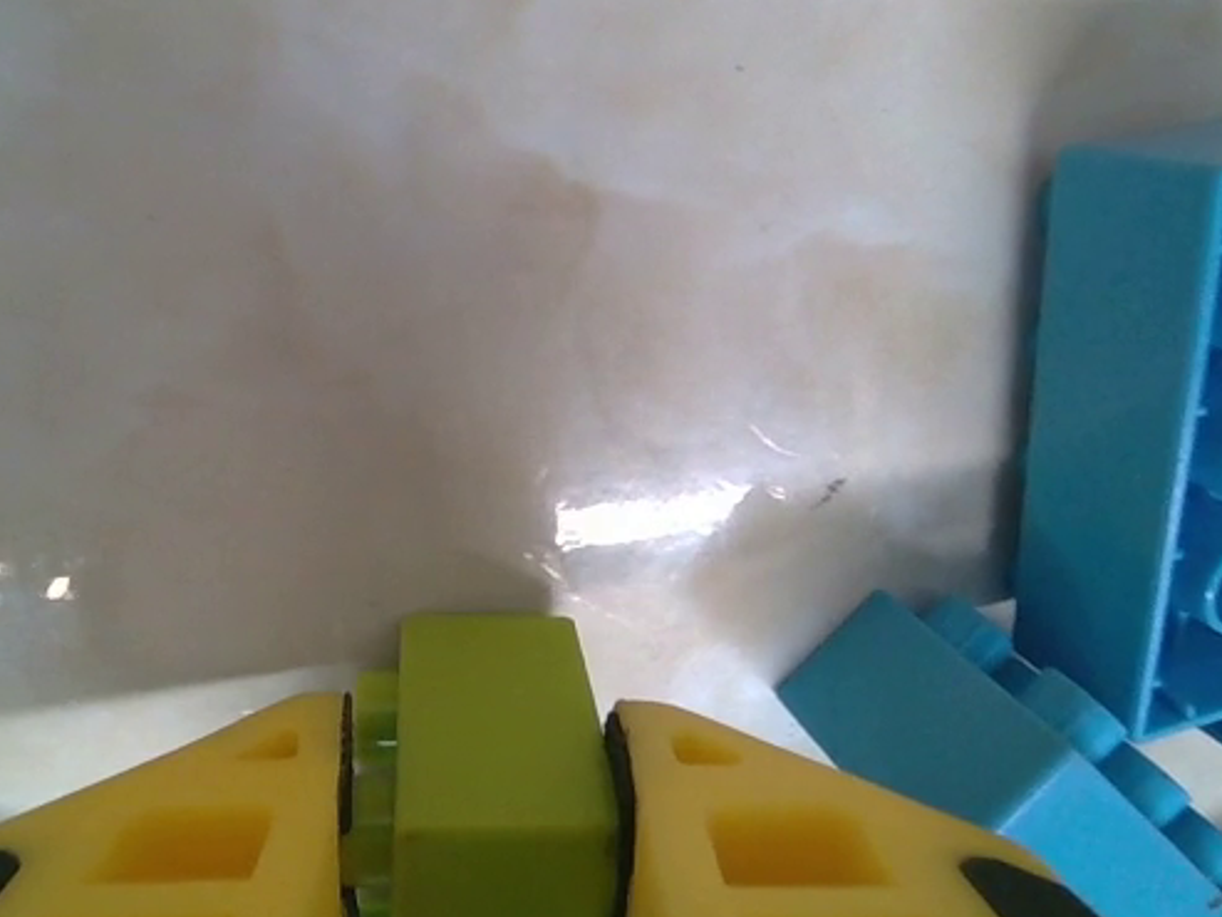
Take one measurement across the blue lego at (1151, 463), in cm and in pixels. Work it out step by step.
True span ~ 6.5 cm
Opposite edges: (1151, 137), (1151, 734)
Span in pixels = 734 - 137 = 597 px
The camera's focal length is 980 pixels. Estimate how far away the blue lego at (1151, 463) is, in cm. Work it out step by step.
Distance from the camera = focal length * true span / span in pixels = 980 * 6.5 / 597 = 10.7 cm
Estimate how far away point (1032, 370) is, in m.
0.116
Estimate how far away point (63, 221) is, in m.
0.086
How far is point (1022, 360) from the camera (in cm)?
11.5
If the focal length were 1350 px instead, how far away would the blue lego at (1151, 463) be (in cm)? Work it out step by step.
Distance from the camera = focal length * true span / span in pixels = 1350 * 6.5 / 597 = 14.7 cm
